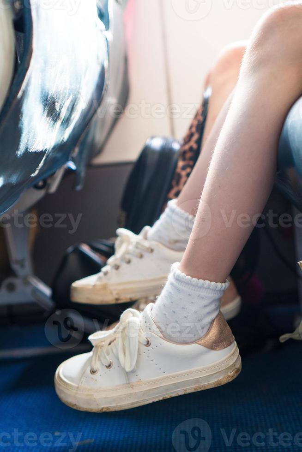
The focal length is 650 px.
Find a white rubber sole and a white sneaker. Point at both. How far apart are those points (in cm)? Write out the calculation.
White rubber sole: at (148, 387), depth ≈ 69.6 cm
White sneaker: at (144, 365), depth ≈ 70.1 cm
Gap across the image ≈ 2.4 cm
Depth gap = 70.1 − 69.6 = 0.5 cm
Distance = √(gap across the image² + depth gap²) = √(2.4² + 0.5²) = 2.5 cm
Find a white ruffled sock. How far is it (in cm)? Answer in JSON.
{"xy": [187, 306], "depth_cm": 68.3}
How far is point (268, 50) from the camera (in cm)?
66.1
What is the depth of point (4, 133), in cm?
61.4
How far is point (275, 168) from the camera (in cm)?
66.2
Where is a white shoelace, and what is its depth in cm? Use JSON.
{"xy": [119, 342], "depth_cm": 70.9}
